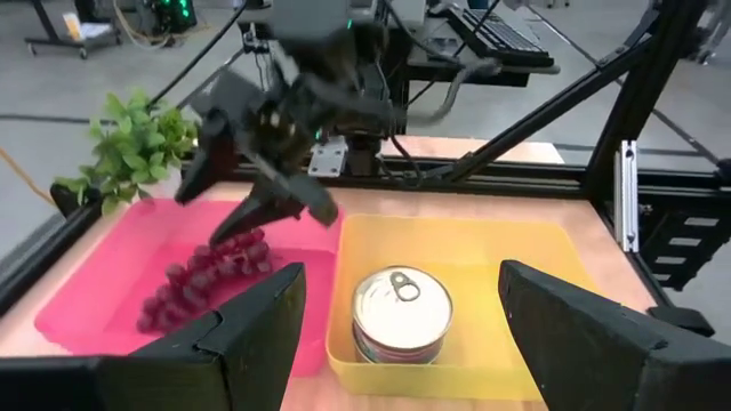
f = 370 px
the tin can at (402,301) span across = 3 in
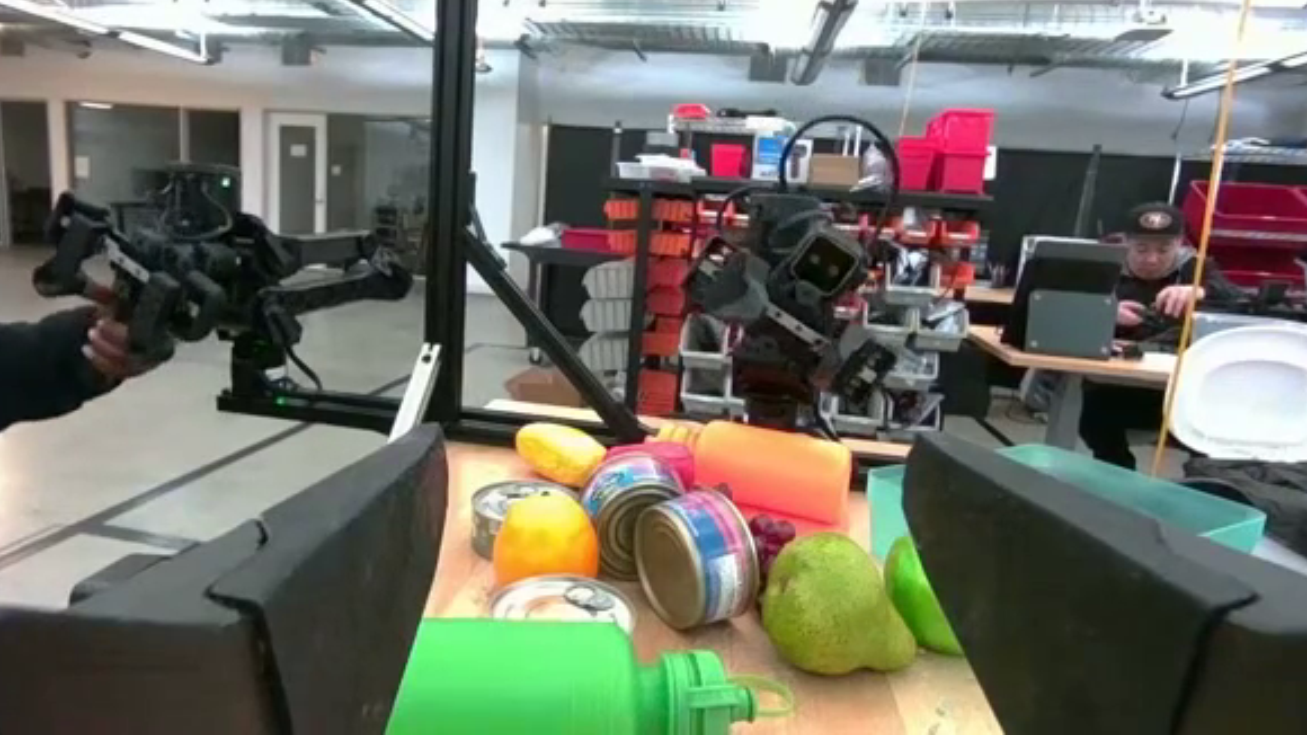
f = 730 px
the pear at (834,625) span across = 3 in
